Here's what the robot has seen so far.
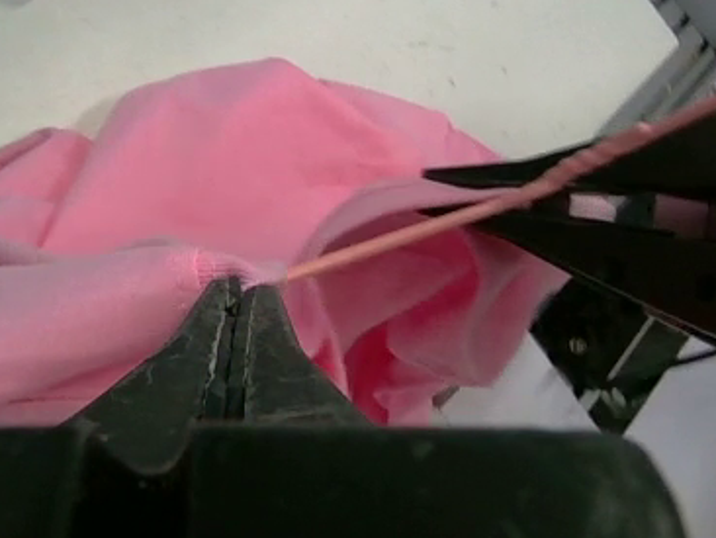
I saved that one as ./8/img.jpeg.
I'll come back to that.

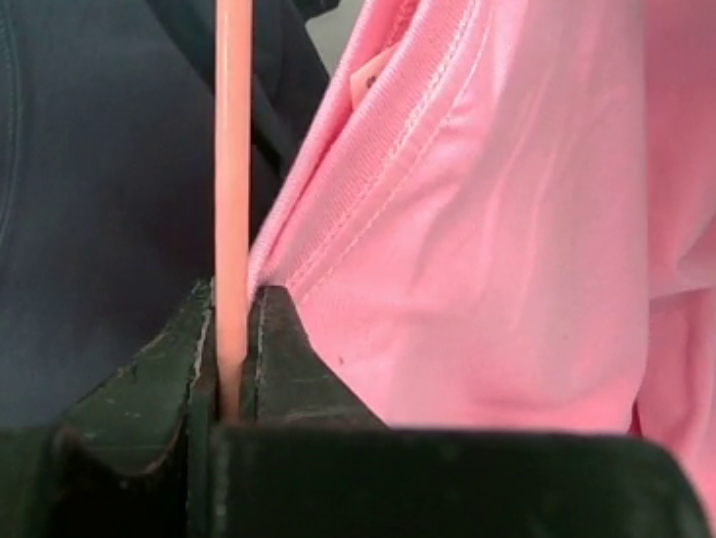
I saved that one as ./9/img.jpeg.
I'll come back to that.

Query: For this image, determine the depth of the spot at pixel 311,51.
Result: The range from the camera to the spot at pixel 311,51 is 36.9 centimetres.
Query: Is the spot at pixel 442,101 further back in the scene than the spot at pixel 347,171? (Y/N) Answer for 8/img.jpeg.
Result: Y.
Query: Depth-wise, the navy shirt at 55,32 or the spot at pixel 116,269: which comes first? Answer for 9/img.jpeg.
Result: Out of the navy shirt at 55,32 and the spot at pixel 116,269, closest to the camera is the navy shirt at 55,32.
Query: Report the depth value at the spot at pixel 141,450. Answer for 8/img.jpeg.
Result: Seen from the camera, the spot at pixel 141,450 lies at a depth of 7.1 centimetres.
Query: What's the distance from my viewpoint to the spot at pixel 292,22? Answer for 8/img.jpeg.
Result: The spot at pixel 292,22 appears at a camera distance of 50.3 centimetres.
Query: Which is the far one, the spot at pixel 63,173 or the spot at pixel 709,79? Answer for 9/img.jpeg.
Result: Comparing the spot at pixel 709,79 and the spot at pixel 63,173, the more distant object is the spot at pixel 709,79.
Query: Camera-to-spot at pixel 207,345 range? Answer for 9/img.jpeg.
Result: The spot at pixel 207,345 sits 10.9 centimetres from the camera.
